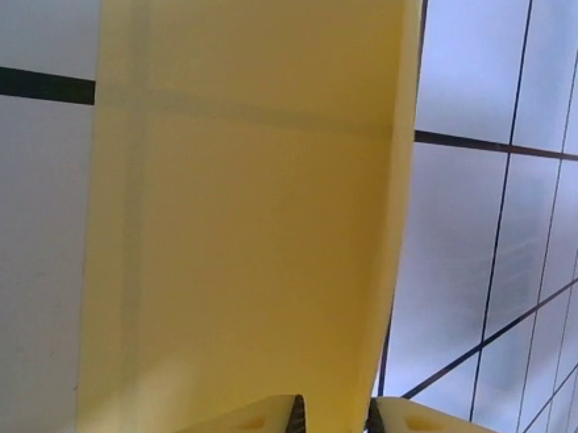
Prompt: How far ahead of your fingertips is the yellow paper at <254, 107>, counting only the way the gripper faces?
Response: 46 mm

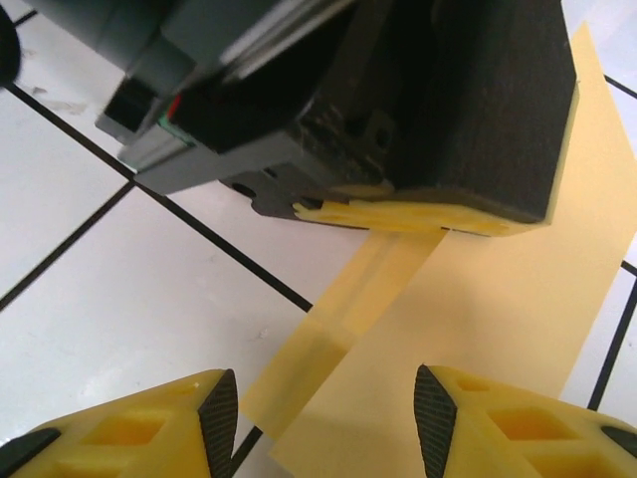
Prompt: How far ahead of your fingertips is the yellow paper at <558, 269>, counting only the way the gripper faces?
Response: 78 mm

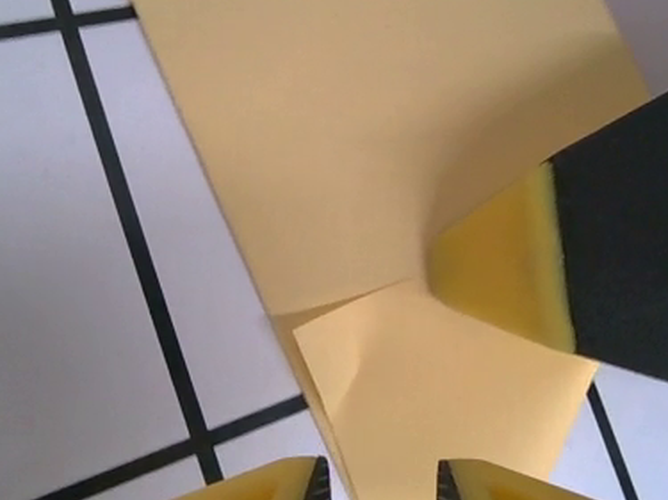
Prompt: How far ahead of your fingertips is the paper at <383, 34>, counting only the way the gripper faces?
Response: 126 mm

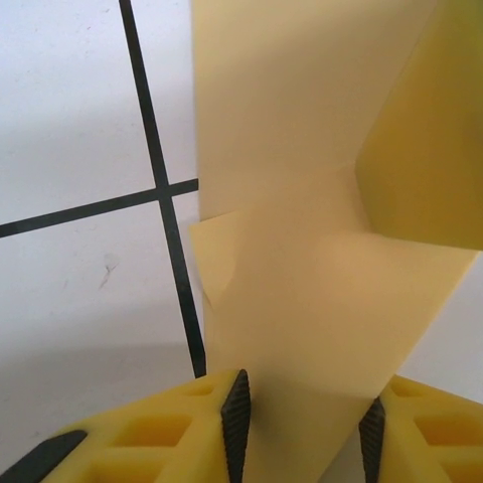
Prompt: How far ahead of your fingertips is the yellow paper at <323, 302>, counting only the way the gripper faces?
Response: 10 mm

